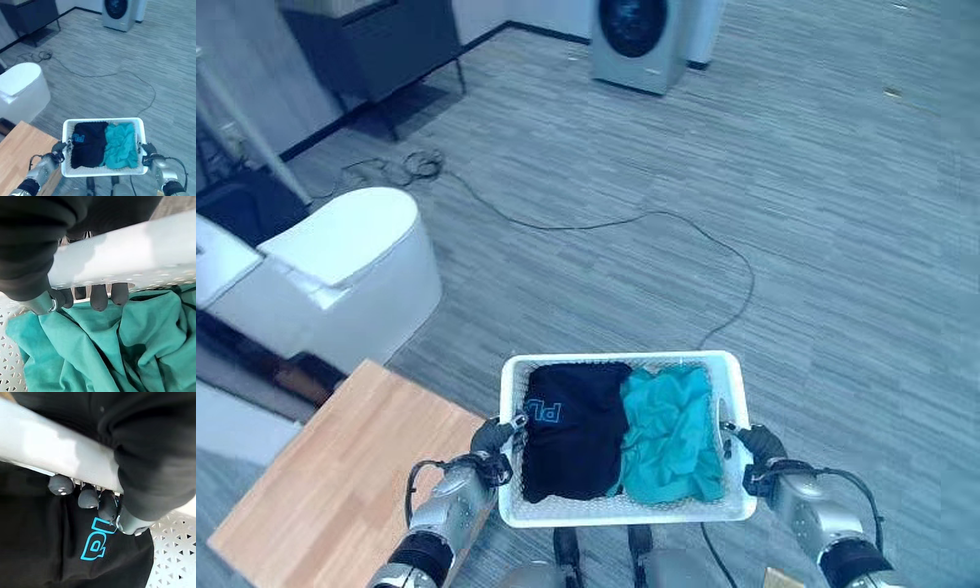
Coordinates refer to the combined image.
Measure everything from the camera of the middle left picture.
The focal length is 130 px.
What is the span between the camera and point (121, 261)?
6.3 centimetres

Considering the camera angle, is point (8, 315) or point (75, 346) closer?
point (75, 346)

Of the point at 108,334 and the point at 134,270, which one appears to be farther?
the point at 108,334

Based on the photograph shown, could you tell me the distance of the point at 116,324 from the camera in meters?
0.138

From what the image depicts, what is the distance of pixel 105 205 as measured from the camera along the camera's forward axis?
55mm

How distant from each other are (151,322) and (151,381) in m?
0.060

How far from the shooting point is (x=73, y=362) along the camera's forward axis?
135 millimetres

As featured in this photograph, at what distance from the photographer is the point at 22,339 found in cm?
14.6

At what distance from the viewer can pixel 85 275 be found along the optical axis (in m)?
0.070

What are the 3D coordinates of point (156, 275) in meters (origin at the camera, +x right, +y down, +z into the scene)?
(0.034, -0.011, 0.079)

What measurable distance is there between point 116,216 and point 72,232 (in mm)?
24

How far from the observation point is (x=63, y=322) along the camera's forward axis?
13.9 cm

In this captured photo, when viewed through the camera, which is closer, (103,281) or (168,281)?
(103,281)

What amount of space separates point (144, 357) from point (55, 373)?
4.14 inches

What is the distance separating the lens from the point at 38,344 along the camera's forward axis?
0.501 ft

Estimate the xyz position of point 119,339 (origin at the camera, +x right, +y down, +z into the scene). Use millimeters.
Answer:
(23, 49, 139)

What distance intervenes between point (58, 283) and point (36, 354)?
0.397ft
